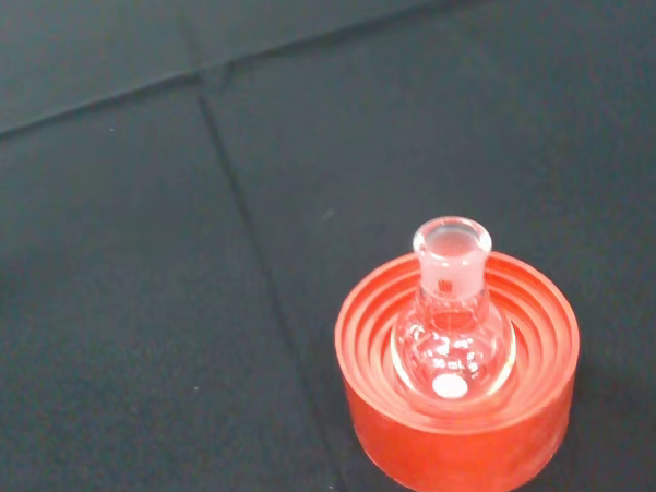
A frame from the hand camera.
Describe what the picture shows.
A clear round-bottom glass flask sits in a red, ringed round holder on a dark, creased cloth.

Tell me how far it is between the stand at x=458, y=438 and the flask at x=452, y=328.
4.0 centimeters

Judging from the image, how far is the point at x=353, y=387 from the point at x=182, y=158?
26.1 centimeters

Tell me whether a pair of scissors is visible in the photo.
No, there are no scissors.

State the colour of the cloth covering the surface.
The cloth is black.

